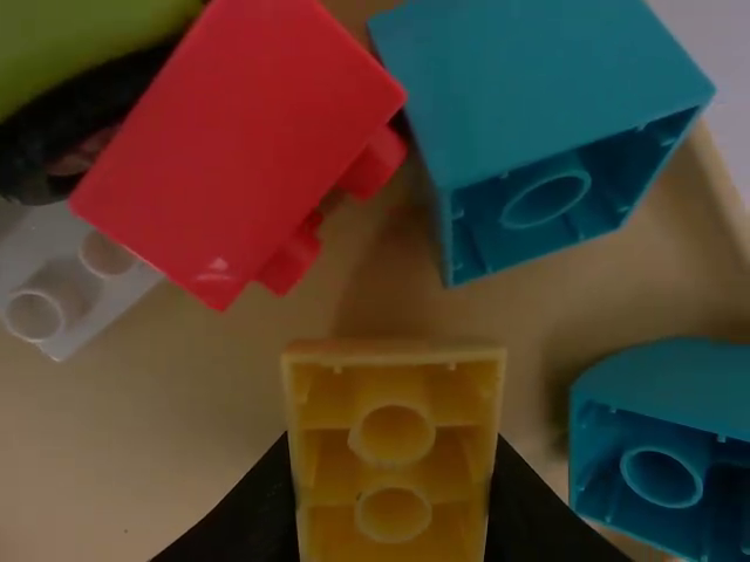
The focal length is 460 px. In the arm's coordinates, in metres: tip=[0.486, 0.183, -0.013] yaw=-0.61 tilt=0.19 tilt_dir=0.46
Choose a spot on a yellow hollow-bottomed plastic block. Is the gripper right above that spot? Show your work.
Yellow hollow-bottomed plastic block: pixel (391, 467)
Spot straight below the gripper: (387, 451)
Gap right in the picture ≈ -0.001 m
Gap up in the picture ≈ 0.010 m, after correcting for the viewing angle (in raw pixels, the point is below the landing spot)
Picture right, in the arm's axes = (cos(yaw), sin(yaw)) = (cos(-0.61), sin(-0.61)) = (0.820, -0.573)
Picture up, in the arm's axes = (-sin(yaw), cos(yaw)) = (0.573, 0.820)
Move = gap right * picture right + gap up * picture up = -0.001 * (0.820, -0.573) + 0.010 * (0.573, 0.820) = (0.005, 0.009) m
Target = tip + move = (0.486, 0.183) + (0.005, 0.009) = (0.491, 0.192) m
Length of the move = sqrt(0.005^2 + 0.009^2) = 0.010 m
Lined up (within 0.02 m)? 0.010 < 0.02, so yes
